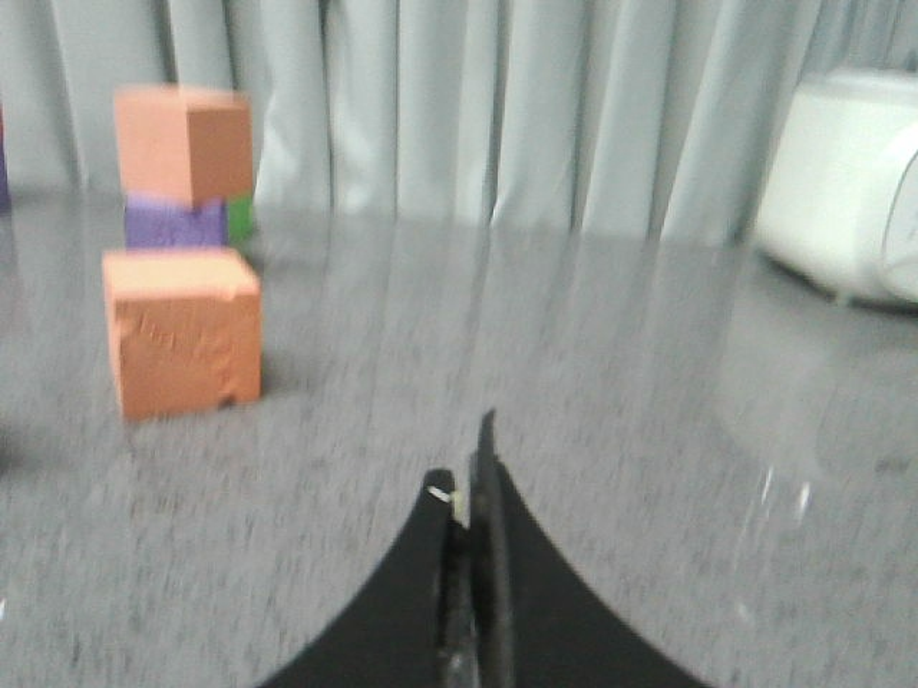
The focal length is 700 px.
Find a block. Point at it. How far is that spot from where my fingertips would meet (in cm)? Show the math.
Where the fingertips would meet: pixel (472, 521), depth ≈ 11.7 cm
Block: pixel (182, 308), depth ≈ 32.1 cm
Forward = object depth - fingertip depth = 32.1 - 11.7 = 20.4 cm
Right of the fingertips ≈ -12.6 cm
Down from the fingertips ≈ -4.0 cm
Distance = √(forward² + right² + down²) = √(20.4² + (-12.6)² + (-4.0)²) = 24.3 cm
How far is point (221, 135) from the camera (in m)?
0.465
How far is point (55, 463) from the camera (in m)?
0.293
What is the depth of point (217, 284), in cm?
33.4
